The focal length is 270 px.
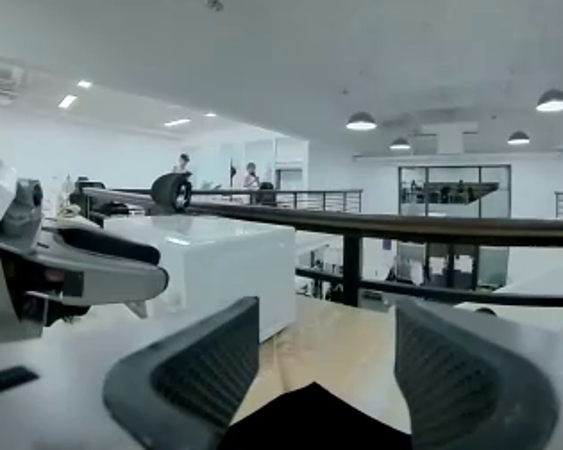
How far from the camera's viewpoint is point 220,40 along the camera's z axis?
2.88 meters

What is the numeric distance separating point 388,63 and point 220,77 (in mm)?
2581

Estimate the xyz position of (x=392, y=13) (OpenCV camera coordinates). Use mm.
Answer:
(1274, -2520, 2419)

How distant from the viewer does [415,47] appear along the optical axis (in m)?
2.95

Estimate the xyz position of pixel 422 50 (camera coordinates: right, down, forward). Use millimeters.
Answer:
(1986, -2459, 2987)

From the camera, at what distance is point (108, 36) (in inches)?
87.60

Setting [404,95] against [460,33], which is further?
[404,95]

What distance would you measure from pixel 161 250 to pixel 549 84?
223.86 inches

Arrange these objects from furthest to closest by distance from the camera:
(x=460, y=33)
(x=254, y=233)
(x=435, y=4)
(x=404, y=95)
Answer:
(x=404, y=95)
(x=460, y=33)
(x=435, y=4)
(x=254, y=233)

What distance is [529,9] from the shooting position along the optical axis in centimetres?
165.0

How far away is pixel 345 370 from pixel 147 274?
0.45m

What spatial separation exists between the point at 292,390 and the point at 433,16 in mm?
3797

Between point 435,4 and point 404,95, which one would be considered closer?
point 435,4

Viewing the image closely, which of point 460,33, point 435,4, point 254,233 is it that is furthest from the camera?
point 460,33

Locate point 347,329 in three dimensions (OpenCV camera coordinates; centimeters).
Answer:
(15.6, 26.3, 65.6)

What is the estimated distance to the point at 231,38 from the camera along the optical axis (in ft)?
9.51

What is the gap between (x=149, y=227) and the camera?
584 mm

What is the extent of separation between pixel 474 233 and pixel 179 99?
3.74 metres

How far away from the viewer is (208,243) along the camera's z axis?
1.532 feet

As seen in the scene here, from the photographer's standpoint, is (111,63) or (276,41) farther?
(276,41)

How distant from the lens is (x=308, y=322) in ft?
2.31

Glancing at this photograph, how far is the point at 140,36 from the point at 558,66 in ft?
19.09

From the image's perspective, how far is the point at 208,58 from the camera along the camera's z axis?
3.05m
